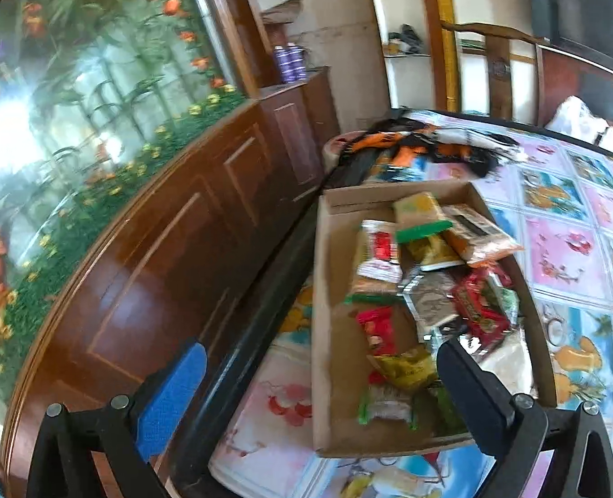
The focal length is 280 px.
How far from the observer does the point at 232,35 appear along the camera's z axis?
937 millimetres

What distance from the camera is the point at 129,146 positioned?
73.4cm

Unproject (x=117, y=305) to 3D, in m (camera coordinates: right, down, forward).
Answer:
(-0.578, 0.162, 0.685)

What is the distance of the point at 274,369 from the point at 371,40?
5.463 feet

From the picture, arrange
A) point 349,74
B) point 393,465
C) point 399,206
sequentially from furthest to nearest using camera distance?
1. point 349,74
2. point 399,206
3. point 393,465

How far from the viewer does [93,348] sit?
0.595 metres

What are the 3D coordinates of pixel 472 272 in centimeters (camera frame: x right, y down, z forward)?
(16.2, 2.2, 23.5)

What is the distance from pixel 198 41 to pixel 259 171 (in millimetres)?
710

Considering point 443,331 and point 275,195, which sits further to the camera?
point 275,195

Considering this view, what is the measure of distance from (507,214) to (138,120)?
3.459ft

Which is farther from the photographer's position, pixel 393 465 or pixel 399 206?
pixel 399 206

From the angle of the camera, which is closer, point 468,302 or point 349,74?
point 468,302

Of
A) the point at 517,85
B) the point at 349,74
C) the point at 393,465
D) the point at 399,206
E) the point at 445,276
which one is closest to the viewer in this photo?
the point at 393,465

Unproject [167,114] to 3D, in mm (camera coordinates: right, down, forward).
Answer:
(-528, -507, 857)

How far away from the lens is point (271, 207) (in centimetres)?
140.4

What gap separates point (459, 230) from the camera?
0.259m

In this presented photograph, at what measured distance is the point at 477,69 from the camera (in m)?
1.023

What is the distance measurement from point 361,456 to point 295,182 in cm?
151.0

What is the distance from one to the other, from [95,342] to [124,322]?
12.4 centimetres

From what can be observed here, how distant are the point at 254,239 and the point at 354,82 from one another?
1.122 m

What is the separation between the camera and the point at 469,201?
31.8 cm

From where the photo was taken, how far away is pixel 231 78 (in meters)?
1.069

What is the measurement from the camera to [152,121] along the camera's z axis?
80.7 cm
